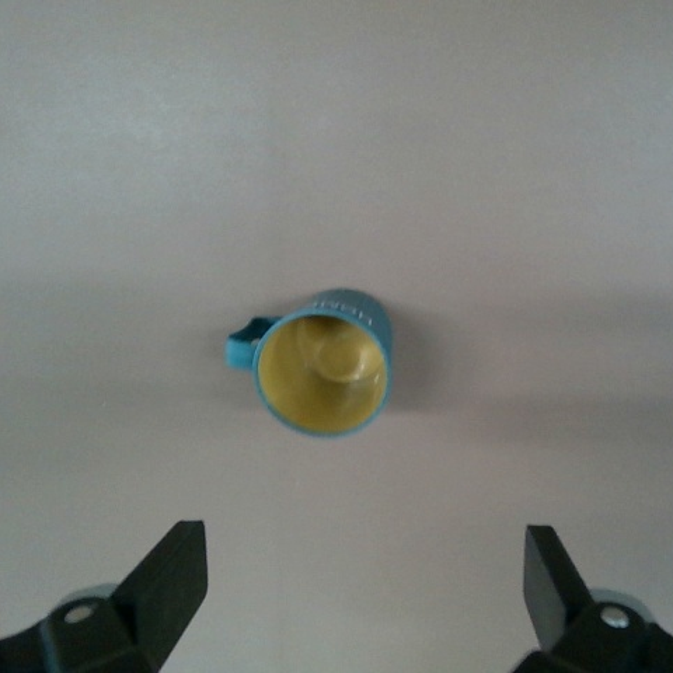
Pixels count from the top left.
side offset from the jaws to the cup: left 55 mm
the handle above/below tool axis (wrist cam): up 35 mm
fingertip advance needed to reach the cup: 271 mm
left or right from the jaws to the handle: left
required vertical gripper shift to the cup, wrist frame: up 9 mm
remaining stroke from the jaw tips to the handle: 191 mm
